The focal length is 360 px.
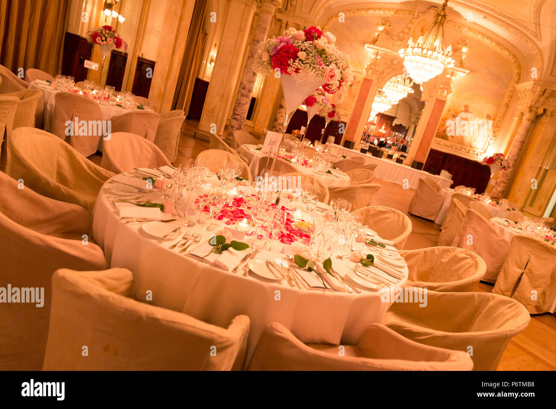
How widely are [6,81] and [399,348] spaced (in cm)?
539

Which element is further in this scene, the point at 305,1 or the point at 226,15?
the point at 305,1

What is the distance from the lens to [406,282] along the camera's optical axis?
2.25m

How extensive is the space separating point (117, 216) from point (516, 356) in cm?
348

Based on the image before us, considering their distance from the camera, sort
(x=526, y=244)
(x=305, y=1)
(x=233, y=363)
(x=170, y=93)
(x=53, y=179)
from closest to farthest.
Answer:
(x=233, y=363) → (x=53, y=179) → (x=526, y=244) → (x=170, y=93) → (x=305, y=1)

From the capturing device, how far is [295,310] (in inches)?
63.2

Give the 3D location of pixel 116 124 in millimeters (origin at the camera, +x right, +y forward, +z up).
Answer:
(-2185, 4844, 1088)

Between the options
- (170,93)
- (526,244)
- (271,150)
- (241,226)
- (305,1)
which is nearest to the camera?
(241,226)

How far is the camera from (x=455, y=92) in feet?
41.9

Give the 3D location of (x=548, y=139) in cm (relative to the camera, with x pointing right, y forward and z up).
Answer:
(826, 1088, 199)

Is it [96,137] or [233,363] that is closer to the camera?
[233,363]

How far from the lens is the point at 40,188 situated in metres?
2.15

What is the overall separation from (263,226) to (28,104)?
10.5 ft

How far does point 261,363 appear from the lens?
140 centimetres

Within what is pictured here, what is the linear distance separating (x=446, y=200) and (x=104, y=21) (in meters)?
8.80

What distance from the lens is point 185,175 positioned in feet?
6.89

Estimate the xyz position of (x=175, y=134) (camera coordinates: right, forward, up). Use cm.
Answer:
(-163, 568, 111)

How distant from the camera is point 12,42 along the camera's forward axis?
667 cm

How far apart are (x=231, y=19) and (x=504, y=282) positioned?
7.68 meters

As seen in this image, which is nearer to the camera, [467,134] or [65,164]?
[65,164]

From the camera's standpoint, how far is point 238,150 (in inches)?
200

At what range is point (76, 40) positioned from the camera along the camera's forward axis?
7.84 metres

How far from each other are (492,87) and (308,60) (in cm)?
1257
